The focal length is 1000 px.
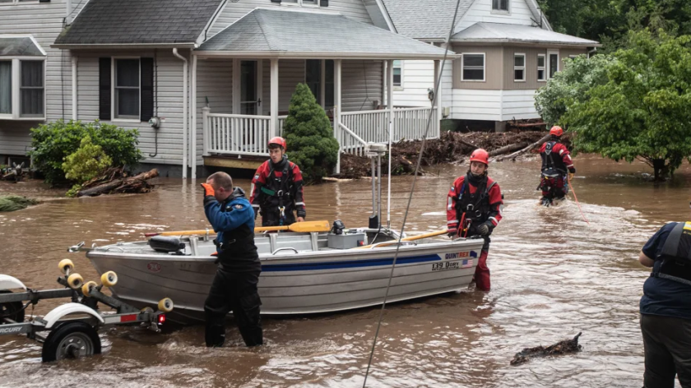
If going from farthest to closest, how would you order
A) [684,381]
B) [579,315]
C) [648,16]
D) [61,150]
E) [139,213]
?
[648,16] → [61,150] → [139,213] → [579,315] → [684,381]

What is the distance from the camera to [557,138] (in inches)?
757

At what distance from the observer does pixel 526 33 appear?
37.0 m

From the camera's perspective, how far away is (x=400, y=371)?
29.9ft

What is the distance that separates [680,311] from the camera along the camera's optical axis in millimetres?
7556

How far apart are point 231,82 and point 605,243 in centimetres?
1172

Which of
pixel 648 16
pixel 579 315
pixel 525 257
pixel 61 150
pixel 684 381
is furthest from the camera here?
pixel 648 16

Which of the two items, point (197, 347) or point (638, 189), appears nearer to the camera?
point (197, 347)

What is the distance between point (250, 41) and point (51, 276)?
1073 cm

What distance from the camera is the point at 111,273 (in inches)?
361

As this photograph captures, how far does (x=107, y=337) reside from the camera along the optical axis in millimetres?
9946

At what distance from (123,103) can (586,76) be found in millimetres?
14798

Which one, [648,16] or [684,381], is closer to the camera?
[684,381]

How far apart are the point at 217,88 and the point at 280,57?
270cm

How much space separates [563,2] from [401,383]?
42.2m

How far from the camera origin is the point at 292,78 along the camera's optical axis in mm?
26429

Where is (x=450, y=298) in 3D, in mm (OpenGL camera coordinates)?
(1244, -1246, -11943)

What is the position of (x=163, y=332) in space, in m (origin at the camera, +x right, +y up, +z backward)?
(-1.87, -1.43, -10.22)

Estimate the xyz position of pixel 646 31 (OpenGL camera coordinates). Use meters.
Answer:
(10.55, 5.71, -35.48)

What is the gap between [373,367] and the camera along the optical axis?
928 centimetres

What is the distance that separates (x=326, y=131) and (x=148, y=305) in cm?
1333

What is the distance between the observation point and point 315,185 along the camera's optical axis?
2269 cm

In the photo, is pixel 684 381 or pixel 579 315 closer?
pixel 684 381
